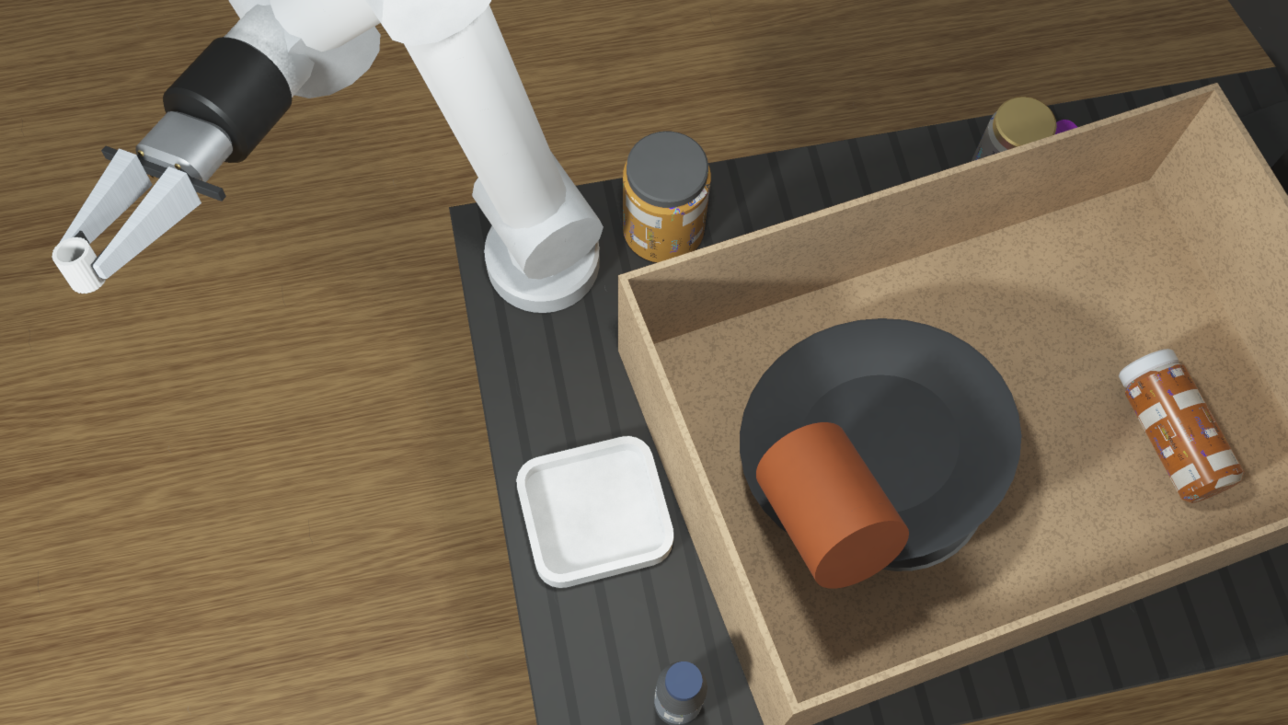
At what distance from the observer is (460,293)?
2020 millimetres

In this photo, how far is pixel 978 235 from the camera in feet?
4.533

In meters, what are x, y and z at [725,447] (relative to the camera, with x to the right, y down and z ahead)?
(0.079, 0.082, 1.293)

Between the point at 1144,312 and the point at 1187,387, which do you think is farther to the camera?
the point at 1144,312

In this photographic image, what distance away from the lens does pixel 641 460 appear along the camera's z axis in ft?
4.222

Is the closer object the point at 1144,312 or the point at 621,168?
the point at 1144,312

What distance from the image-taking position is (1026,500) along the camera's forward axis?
1278 mm

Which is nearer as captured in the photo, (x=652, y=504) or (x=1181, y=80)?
(x=652, y=504)

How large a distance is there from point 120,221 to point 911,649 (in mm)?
1422

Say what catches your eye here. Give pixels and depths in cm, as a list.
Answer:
- mug [831,505]: 105.8 cm
- jar [665,196]: 125.5 cm

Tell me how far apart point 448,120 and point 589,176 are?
41.97 inches

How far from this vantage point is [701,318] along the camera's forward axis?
1.318m

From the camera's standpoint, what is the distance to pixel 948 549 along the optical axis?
1.218 m

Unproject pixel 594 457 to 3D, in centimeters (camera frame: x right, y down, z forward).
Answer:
(-4.7, 9.1, 128.7)

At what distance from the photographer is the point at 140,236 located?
95.2 cm

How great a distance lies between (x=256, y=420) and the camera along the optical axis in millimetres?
1938

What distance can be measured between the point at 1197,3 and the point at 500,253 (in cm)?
149.3

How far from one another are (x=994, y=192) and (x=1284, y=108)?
1.301ft
